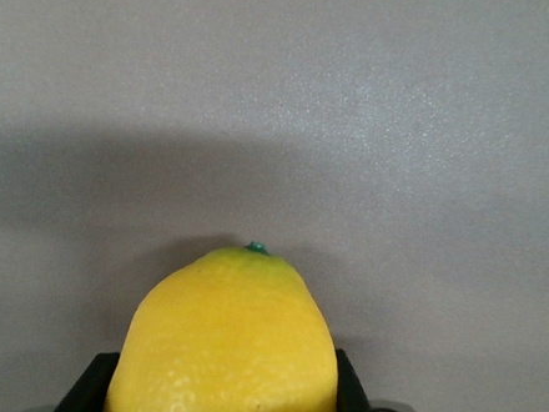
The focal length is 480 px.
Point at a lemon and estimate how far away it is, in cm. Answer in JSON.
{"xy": [220, 401], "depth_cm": 10.9}
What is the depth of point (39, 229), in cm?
15.4
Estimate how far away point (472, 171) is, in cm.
15.5
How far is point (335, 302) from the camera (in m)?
0.16
